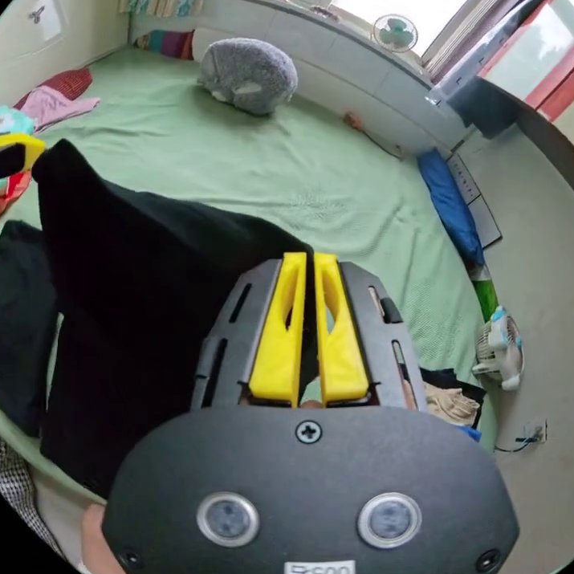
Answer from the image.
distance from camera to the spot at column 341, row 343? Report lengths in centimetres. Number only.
7.5
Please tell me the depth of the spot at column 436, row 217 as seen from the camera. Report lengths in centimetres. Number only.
89.4
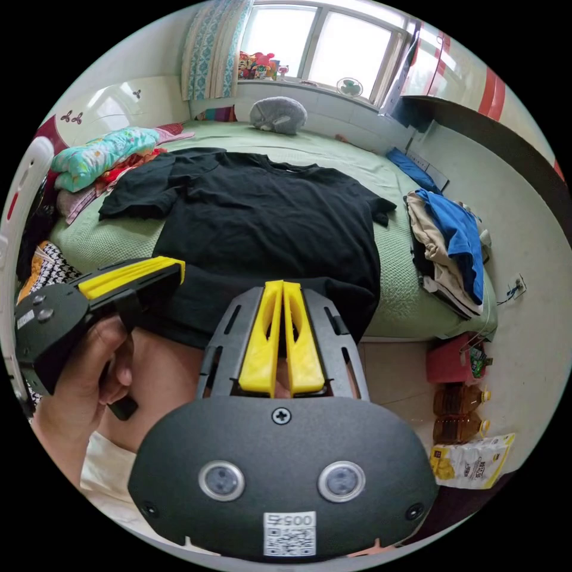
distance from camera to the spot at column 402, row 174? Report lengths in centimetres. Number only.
85.8
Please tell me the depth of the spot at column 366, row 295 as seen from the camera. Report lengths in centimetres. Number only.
27.6
